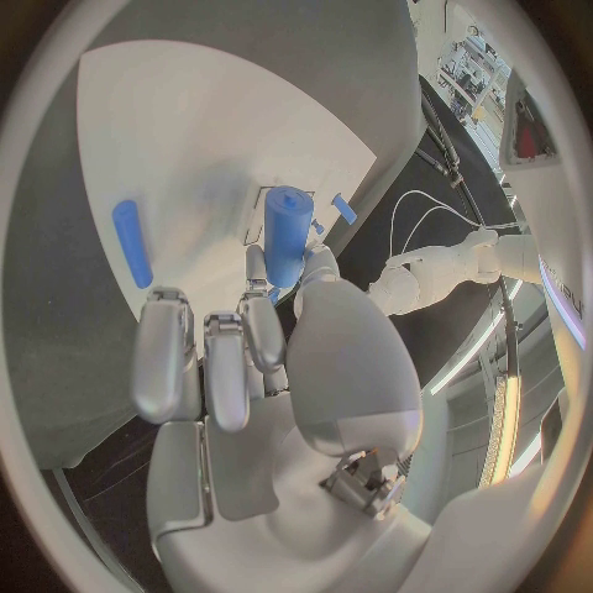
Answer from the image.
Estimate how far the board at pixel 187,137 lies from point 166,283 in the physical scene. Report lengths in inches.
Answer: 3.9 in
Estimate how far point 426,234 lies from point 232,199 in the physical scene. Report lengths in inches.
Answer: 29.6 in
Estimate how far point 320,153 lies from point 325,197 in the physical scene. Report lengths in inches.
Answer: 3.2 in
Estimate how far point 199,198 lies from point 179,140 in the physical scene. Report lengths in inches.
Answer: 1.5 in
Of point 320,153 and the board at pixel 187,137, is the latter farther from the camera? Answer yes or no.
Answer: No
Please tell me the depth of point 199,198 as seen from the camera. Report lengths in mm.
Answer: 98 mm
